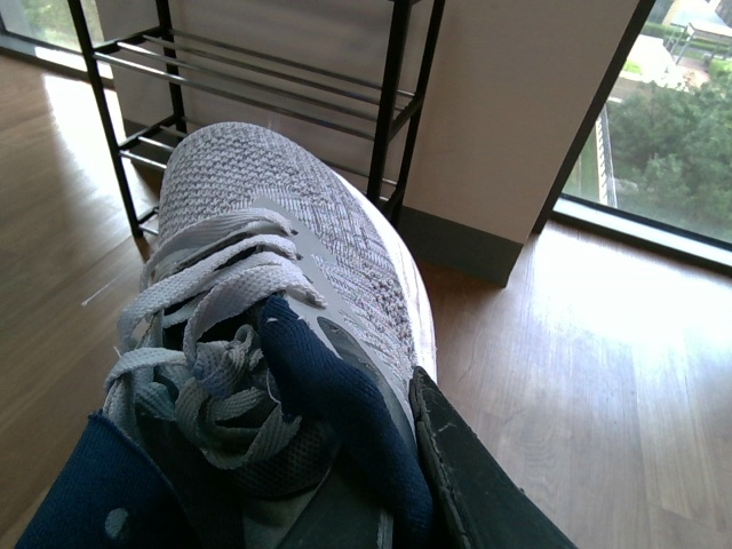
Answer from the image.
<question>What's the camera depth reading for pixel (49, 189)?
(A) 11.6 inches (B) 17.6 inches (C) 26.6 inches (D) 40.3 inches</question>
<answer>D</answer>
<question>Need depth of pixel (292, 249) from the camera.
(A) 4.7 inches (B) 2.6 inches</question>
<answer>A</answer>
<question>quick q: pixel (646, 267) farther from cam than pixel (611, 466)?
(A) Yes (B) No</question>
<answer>A</answer>
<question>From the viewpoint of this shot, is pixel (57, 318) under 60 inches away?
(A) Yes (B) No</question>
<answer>A</answer>
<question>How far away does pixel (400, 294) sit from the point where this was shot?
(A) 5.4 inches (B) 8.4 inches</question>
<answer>A</answer>
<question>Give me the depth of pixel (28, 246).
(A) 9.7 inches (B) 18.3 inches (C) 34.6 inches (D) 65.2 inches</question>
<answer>C</answer>
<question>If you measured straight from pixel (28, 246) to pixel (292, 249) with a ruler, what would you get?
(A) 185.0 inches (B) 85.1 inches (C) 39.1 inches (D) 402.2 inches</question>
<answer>C</answer>
